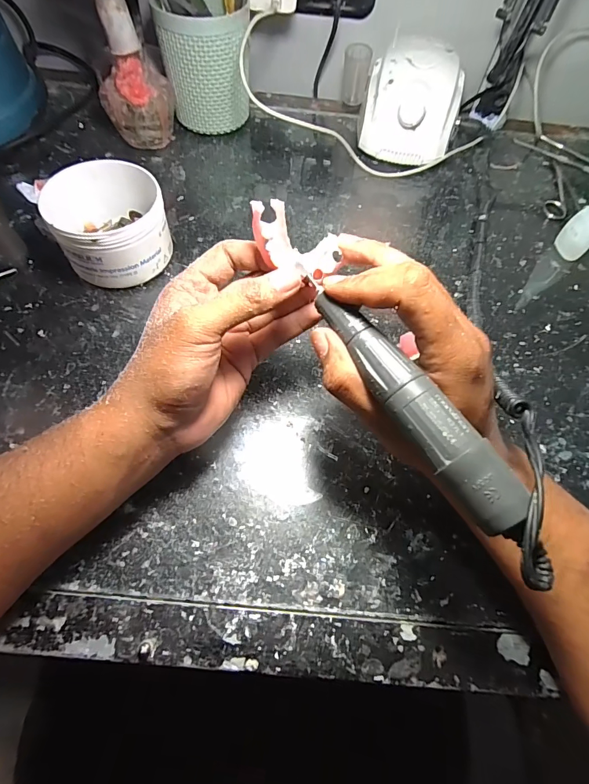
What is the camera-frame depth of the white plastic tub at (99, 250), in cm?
33.6
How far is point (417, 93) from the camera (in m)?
0.41
